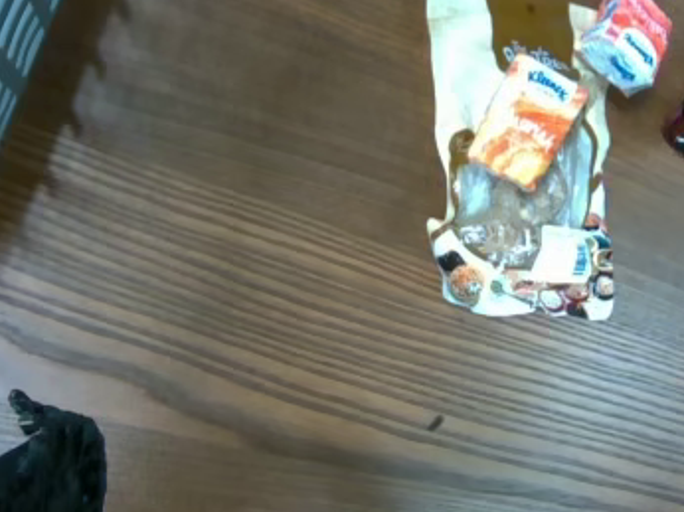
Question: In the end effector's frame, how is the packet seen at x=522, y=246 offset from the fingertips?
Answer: Right by 6.6 cm, then down by 12.9 cm, then forward by 31.4 cm

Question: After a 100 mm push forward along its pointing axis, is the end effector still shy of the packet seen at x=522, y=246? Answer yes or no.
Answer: Yes

